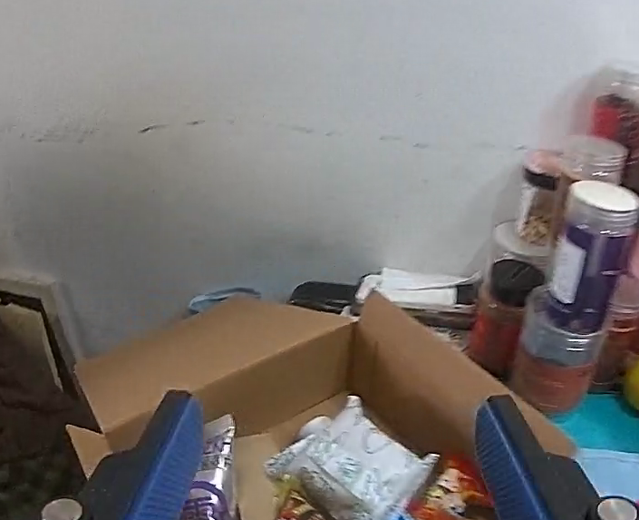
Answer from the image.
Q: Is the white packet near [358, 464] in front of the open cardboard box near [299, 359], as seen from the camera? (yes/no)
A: yes
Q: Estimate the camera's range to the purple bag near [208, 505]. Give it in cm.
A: 35.3 centimeters
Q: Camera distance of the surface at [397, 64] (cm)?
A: 56.8 centimeters
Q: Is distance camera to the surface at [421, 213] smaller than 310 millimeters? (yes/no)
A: no
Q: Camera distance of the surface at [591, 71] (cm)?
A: 51.2 centimeters
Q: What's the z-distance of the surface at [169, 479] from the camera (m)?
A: 0.094 meters
